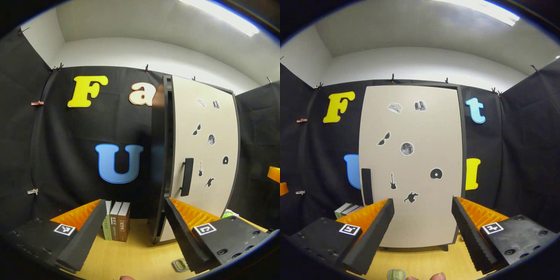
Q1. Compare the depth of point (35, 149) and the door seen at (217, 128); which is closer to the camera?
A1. the door seen at (217, 128)

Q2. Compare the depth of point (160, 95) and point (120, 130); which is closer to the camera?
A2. point (160, 95)

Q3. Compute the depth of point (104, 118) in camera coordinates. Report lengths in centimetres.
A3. 83.8 cm

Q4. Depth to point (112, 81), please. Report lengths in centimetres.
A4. 86.7 cm

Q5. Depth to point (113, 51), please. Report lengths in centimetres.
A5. 90.0 cm

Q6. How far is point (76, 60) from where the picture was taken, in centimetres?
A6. 81.9 cm

